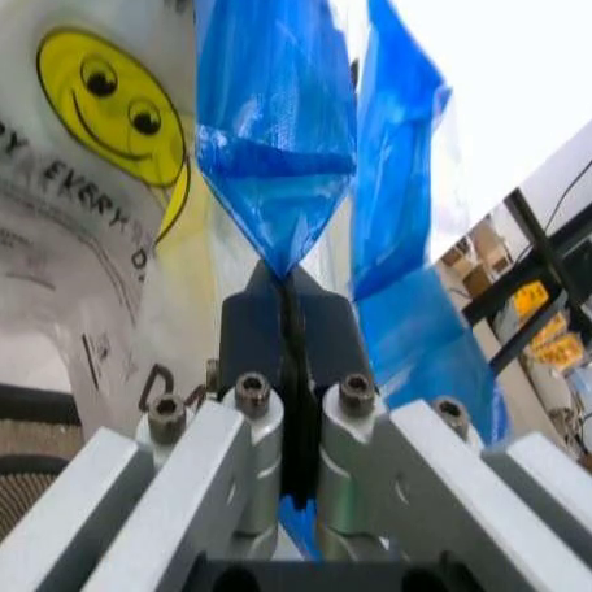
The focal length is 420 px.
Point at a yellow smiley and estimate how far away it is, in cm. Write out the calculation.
Position in the image: (104, 95)
Opposite edges: (89, 148), (161, 87)
Span in the image = sqrt((161 - 89)^2 + (148 - 87)^2) = 94 px
True span: about 6.1 cm
Depth = focal length * true span / span in the image = 420 * 6.1 / 94 = 27.3 cm
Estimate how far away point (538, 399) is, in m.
3.115
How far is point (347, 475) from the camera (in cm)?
8.8
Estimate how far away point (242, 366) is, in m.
0.098
